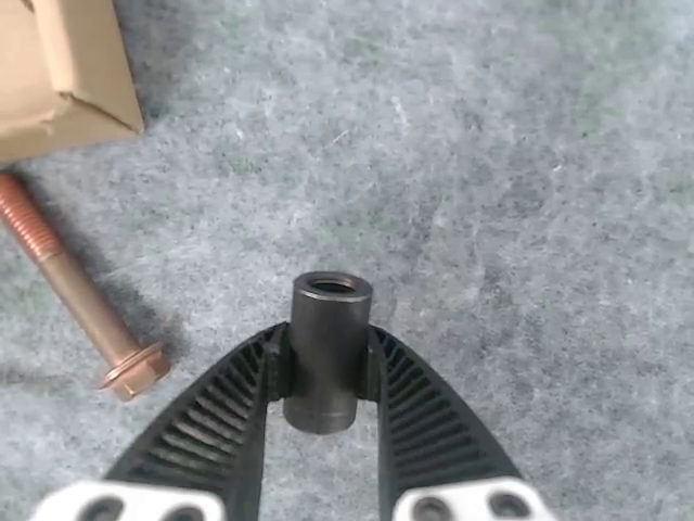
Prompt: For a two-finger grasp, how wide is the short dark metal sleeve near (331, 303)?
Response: 17 mm

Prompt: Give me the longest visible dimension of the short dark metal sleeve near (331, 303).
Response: 40 mm

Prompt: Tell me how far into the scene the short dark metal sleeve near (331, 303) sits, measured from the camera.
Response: 115 mm

